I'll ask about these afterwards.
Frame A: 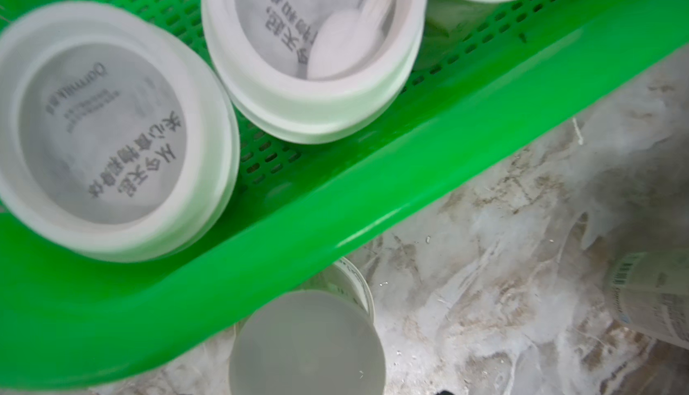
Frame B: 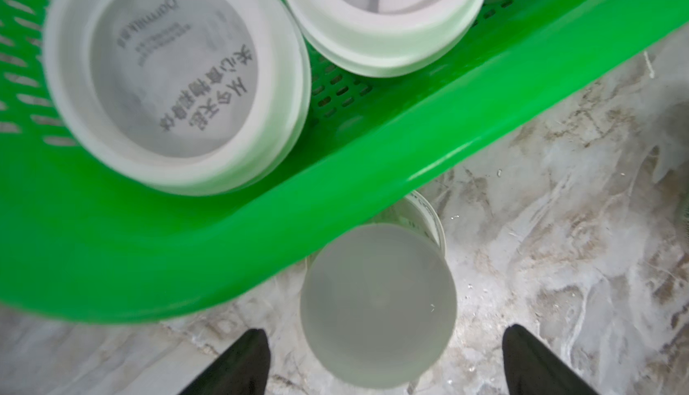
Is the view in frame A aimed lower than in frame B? no
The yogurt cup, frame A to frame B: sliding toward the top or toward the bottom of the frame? toward the top
